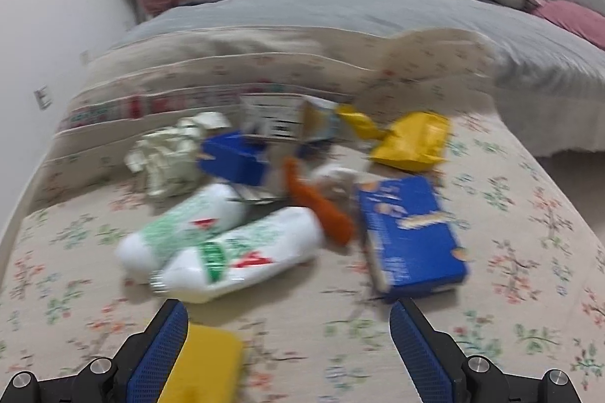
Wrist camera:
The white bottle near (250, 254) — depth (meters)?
0.195
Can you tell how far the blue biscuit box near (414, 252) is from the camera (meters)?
0.186
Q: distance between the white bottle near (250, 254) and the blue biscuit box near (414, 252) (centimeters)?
10.5
